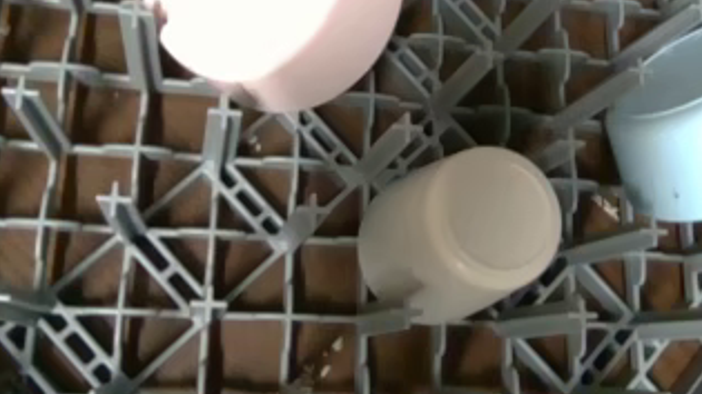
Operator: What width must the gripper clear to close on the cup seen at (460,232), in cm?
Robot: 5.9cm
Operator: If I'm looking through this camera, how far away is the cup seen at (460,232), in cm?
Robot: 27.4cm
